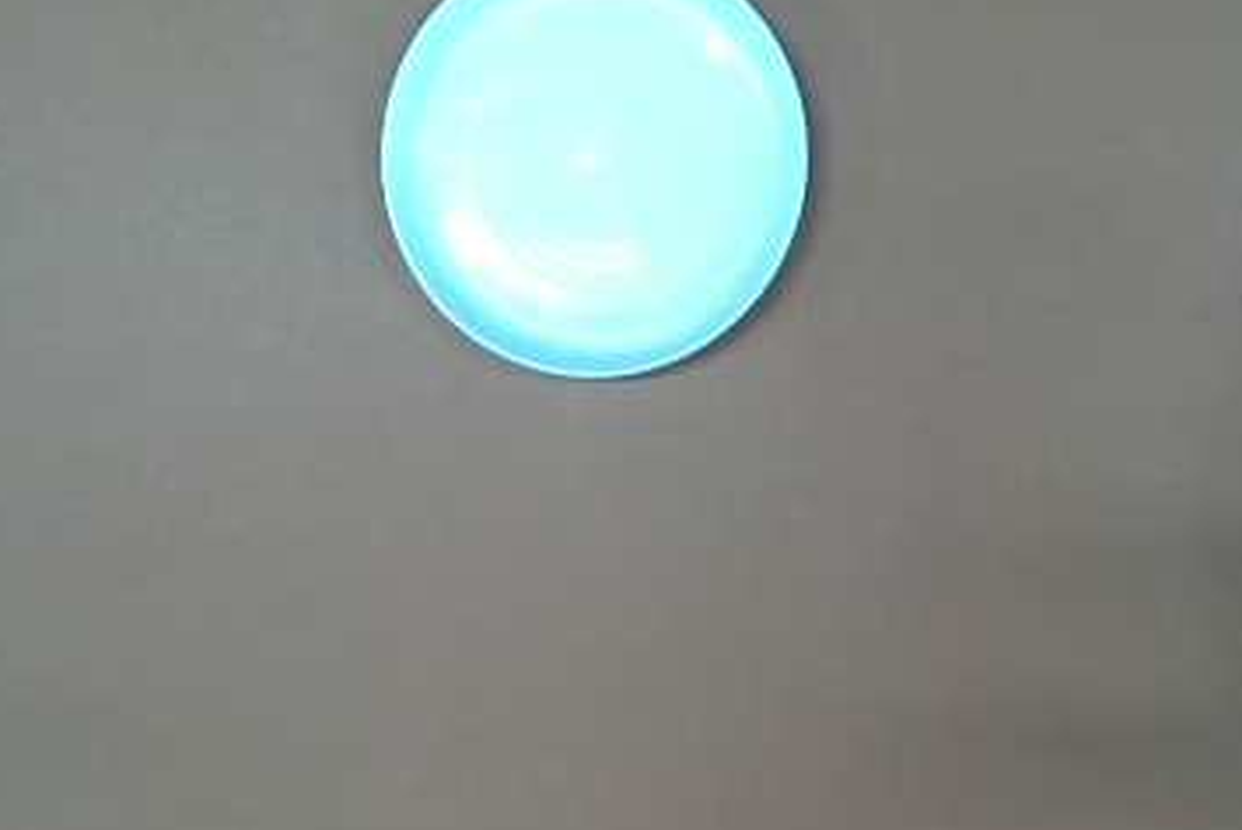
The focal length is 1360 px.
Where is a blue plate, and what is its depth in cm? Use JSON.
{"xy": [593, 134], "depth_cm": 59.0}
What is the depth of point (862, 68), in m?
0.59
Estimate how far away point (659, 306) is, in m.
0.60
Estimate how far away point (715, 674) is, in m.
0.63
